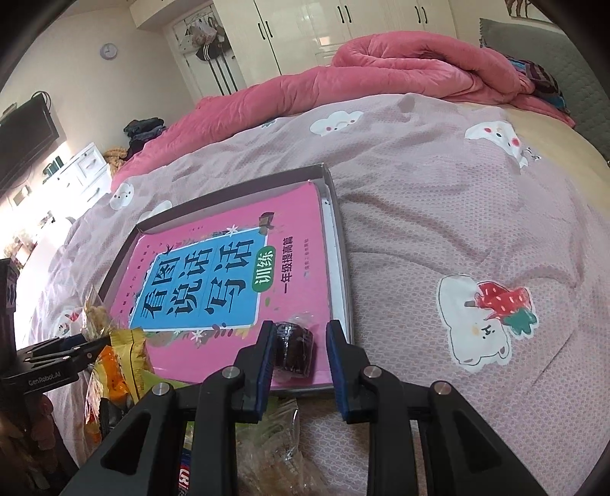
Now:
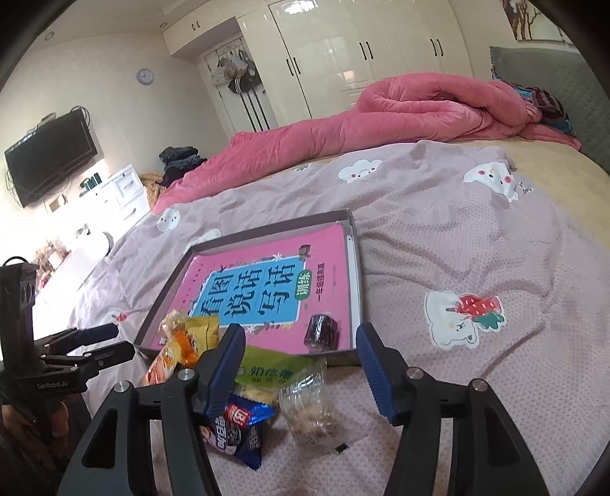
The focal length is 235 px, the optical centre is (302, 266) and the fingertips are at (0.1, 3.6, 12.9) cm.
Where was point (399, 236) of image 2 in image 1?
[395, 199]
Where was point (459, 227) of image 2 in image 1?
[470, 191]
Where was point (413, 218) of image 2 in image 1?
[411, 175]
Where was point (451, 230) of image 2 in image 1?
[462, 194]
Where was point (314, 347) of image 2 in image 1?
[279, 374]
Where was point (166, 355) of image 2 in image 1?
[95, 383]
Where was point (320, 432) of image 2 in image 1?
out of view
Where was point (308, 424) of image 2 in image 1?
out of view
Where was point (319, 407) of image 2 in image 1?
[291, 479]
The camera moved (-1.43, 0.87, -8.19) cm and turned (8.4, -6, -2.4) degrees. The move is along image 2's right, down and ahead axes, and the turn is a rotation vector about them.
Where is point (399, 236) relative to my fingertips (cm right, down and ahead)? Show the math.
Same point in image 1: (395, 199)
Lens distortion: small
Corrected for the turn = (395, 199) rotated by (-8.4, 6, 2.4) degrees = (424, 237)
Parallax in x = 424 - 399 = 25 px
Pixels from centre = 424 - 302 = 122 px
Depth = (focal length * move right - pixels from centre * move ahead) / parallax = (235 * (-1.43) - 122 * (-8.19)) / 25 = (-336.05 - (-999.18)) / 25 = 663.13 / 25 = 26.5 cm
Right of the camera ≈ 11.8 cm
Down from the camera ≈ -3.6 cm
Offset = (right, down, depth) - fingertips = (11.8, -3.6, 26.5) - (0.1, 3.6, 12.9) = (11.7, -7.2, 13.6) cm
Would closing now pinch that exact spot? no
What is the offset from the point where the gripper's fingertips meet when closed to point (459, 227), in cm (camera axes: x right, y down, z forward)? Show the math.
Same point in image 1: (470, 191)
Lens distortion: too large to triangulate
Estimated depth ≈ 25.2 cm
Right of the camera ≈ 20.4 cm
Down from the camera ≈ -5.1 cm
Offset = (right, down, depth) - fingertips = (20.4, -5.1, 25.2) - (0.1, 3.6, 12.9) = (20.3, -8.7, 12.3) cm
Would closing now pinch that exact spot? no
